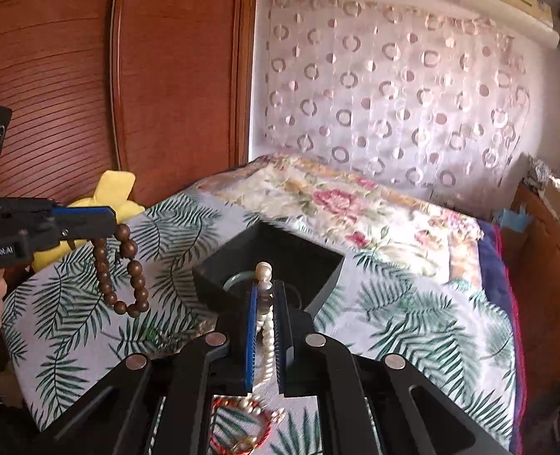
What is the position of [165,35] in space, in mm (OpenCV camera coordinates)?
(-445, -777, 733)

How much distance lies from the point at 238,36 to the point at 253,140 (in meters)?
1.343

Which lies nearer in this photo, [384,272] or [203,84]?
[384,272]

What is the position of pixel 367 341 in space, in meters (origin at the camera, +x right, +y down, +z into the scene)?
(0.101, 0.129, 0.260)

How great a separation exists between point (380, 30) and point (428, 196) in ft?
4.548

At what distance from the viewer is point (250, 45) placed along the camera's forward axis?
180.2 cm

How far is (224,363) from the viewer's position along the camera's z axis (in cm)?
7.0

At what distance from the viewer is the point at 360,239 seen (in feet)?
3.024

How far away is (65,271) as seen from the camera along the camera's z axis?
0.292m

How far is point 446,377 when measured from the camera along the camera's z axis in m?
0.209

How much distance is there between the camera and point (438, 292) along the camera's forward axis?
1.060 feet

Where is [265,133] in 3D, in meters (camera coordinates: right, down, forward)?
(-0.127, -0.887, 2.312)

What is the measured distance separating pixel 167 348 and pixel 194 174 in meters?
1.107

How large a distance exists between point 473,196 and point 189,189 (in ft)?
6.710

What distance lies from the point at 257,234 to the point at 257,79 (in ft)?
7.273

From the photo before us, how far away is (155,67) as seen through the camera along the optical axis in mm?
776

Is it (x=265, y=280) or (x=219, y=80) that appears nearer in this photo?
(x=265, y=280)

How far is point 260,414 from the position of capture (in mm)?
185

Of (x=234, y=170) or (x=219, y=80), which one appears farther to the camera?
(x=234, y=170)

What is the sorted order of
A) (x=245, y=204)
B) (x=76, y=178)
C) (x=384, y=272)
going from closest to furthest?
(x=384, y=272)
(x=76, y=178)
(x=245, y=204)

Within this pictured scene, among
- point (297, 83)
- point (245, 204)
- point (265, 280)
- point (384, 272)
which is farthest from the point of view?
point (297, 83)

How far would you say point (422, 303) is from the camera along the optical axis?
0.308 metres

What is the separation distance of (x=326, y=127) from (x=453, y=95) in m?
1.114
